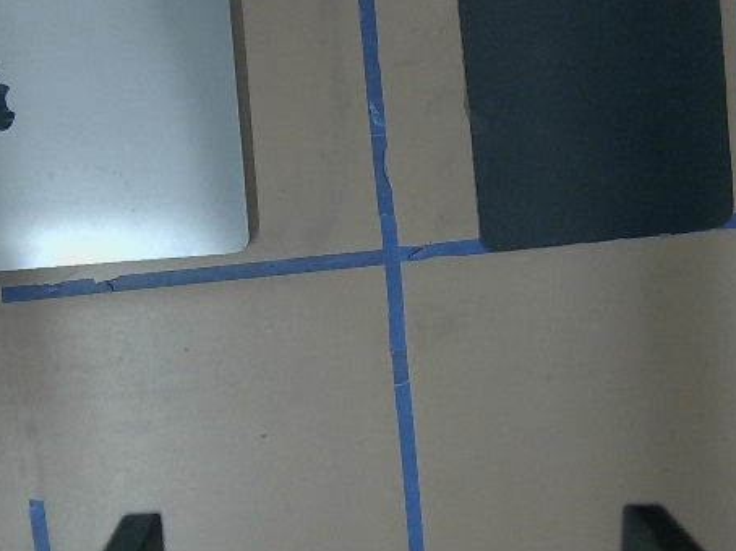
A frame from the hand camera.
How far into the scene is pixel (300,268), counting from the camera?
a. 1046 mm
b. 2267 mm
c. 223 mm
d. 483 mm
d
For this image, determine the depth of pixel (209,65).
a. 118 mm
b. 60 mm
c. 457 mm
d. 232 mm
c
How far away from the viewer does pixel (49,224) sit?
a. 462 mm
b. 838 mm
a
